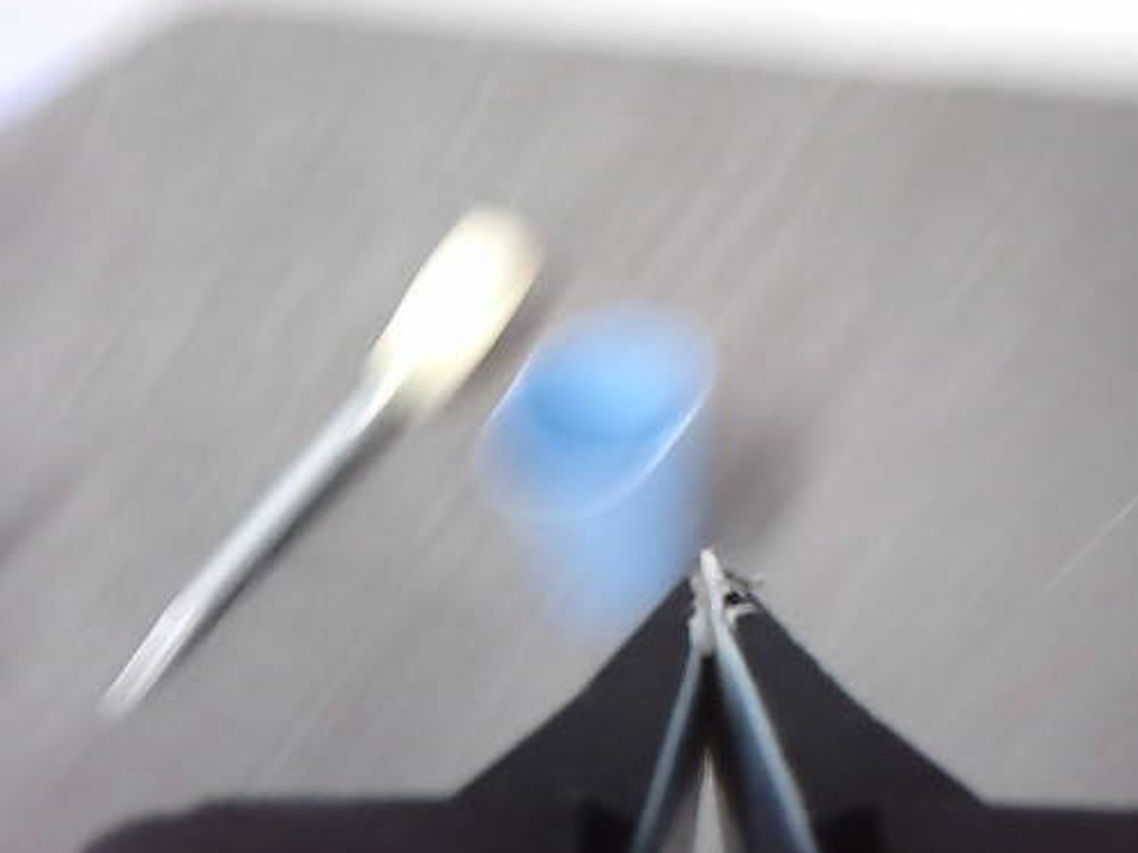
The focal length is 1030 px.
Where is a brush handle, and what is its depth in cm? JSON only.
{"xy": [361, 418], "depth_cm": 59.3}
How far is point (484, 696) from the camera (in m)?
0.466
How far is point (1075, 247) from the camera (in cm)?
67.1
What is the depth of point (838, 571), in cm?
50.2
